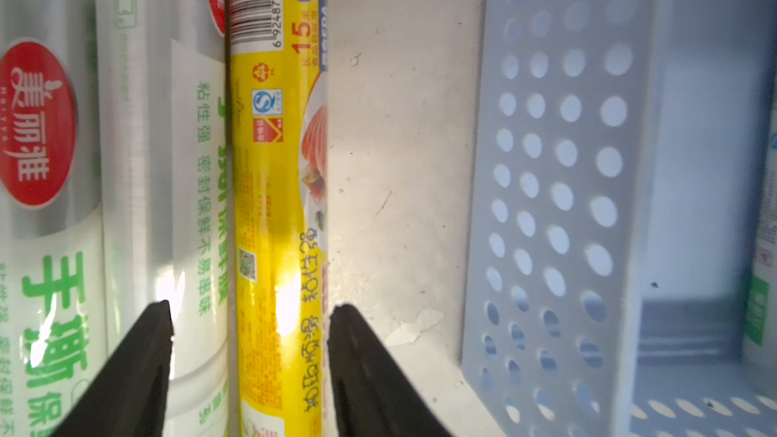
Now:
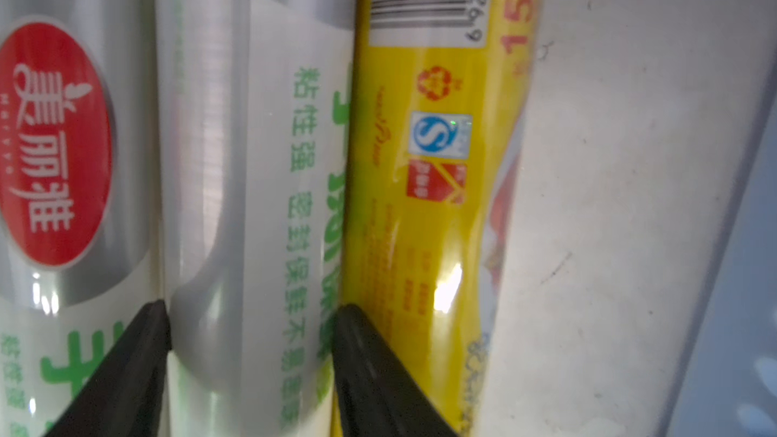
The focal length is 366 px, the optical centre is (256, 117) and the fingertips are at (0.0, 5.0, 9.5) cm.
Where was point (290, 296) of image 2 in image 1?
[200, 223]
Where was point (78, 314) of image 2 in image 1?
[50, 242]
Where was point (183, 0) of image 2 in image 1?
[128, 43]
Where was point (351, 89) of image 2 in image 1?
[226, 93]
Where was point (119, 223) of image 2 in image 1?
[77, 180]
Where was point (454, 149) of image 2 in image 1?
[275, 109]
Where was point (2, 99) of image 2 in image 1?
[2, 90]
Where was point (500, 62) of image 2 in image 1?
[293, 58]
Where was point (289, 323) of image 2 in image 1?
[201, 241]
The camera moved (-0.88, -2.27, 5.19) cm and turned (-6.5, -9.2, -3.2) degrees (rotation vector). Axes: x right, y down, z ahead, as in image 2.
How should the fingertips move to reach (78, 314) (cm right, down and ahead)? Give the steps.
Same point in image 1: (50, 242)
Lens distortion: small
With the camera's turn undone = (50, 242) rotated by (6.5, 9.2, 3.2) degrees = (121, 181)
Parallax in y = 181 - 314 = -133 px
Pixels from centre = 181 - 117 = 64 px
Depth = (focal length × move down - pixels from centre × move ahead) / parallax = (366 × (-2.27) - 64 × 5.19) / (-133) = (-830.82 - 332.16) / (-133) = -1162.98 / (-133) = 8.7 cm
Right of the camera ≈ -4.2 cm
Down from the camera ≈ 4.4 cm
From the fingertips = (right, down, depth) - fingertips = (-4.2, 4.4, 8.7) - (0.0, 5.0, 9.5) = (-4.2, -0.6, -0.8) cm
Between the fingers? maybe
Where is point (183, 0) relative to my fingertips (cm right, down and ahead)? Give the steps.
Same point in image 1: (128, 43)
Lens distortion: small, but non-square pixels can throw off triangulation
Depth ≈ 7.5 cm
Right of the camera = (x - centre x) × depth / focal length = (183 - 256) × 7.5 / 366 = -1.5 cm
Down from the camera = (y - centre y) × depth / focal length = (0 - 117) × 7.5 / 366 = -2.4 cm
From the fingertips = (right, down, depth) - fingertips = (-1.5, -2.4, 7.5) - (0.0, 5.0, 9.5) = (-1.5, -7.4, -2.0) cm
Between the fingers? no
